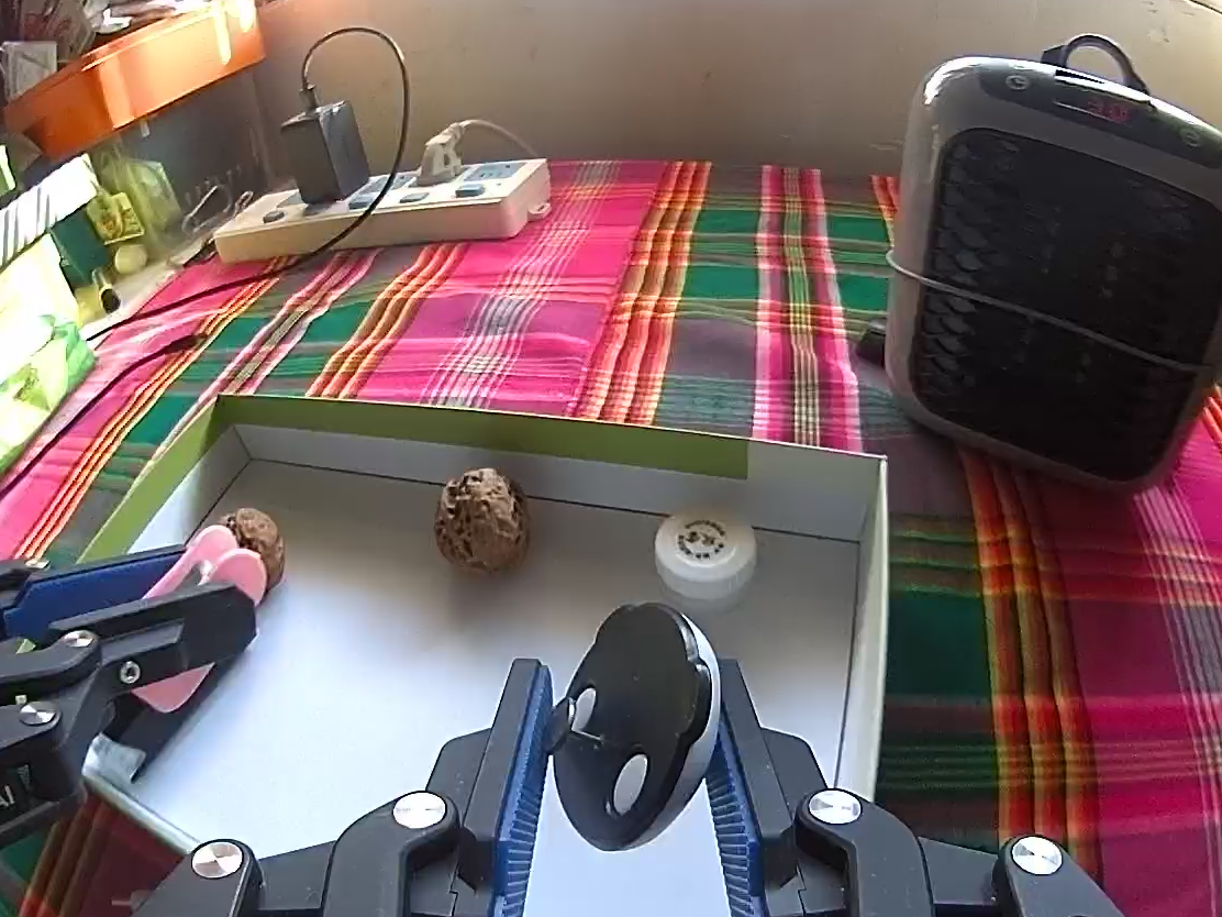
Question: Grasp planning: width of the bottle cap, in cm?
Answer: 2.7 cm

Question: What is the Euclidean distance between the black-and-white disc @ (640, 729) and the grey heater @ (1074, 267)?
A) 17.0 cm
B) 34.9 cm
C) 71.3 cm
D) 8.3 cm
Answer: A

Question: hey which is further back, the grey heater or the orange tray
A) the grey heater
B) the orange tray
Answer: B

